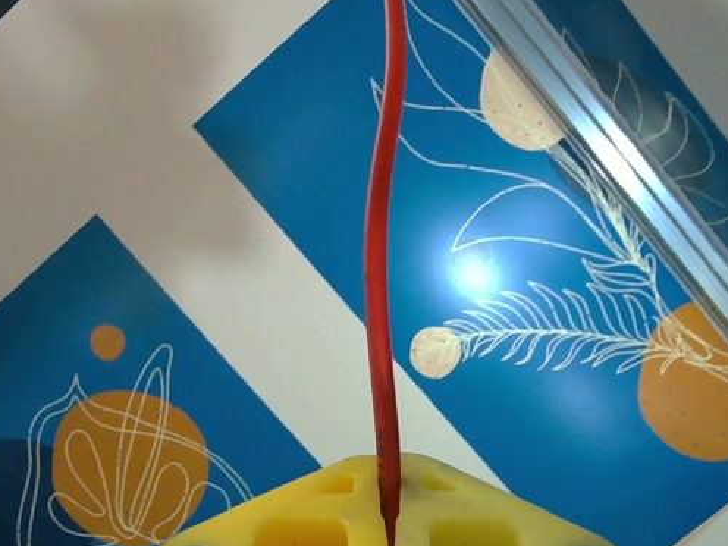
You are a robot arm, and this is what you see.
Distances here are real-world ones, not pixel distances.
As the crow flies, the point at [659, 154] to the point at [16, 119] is 23 in.
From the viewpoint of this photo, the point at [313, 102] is 21 in away.
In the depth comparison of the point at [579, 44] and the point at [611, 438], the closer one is the point at [579, 44].
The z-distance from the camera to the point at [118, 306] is 22 in.
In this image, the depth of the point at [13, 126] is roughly 21 in.
